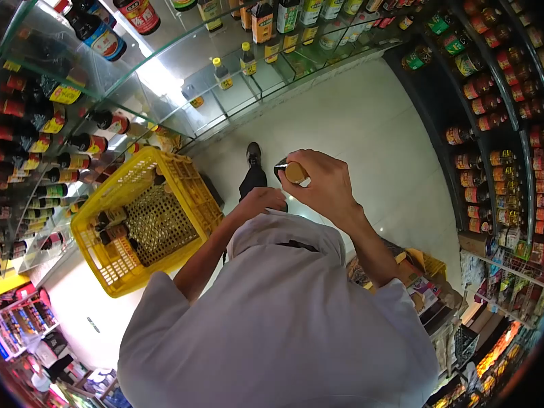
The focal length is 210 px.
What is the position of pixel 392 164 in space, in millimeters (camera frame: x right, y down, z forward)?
(906, -268, 1354)

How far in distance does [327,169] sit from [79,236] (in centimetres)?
94.8

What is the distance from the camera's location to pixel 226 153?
4.696ft

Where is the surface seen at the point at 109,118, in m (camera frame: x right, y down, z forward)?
(-0.513, -0.257, 0.471)

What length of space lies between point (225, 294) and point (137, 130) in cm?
81.4

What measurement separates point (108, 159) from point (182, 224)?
0.460 m

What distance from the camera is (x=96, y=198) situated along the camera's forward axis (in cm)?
57.3

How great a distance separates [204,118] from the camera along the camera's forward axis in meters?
1.112

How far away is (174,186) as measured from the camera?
54.8cm

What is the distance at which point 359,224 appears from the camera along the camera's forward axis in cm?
30.9

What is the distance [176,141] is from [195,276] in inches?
34.91

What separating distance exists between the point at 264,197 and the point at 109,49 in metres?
0.505

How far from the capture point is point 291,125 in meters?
1.429

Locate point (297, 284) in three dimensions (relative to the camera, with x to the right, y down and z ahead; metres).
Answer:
(0.038, 0.118, 0.290)

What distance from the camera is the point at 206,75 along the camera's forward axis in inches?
34.63

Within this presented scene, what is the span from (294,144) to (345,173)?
1.235 metres

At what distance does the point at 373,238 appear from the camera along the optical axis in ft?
1.045

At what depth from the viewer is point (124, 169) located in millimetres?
562
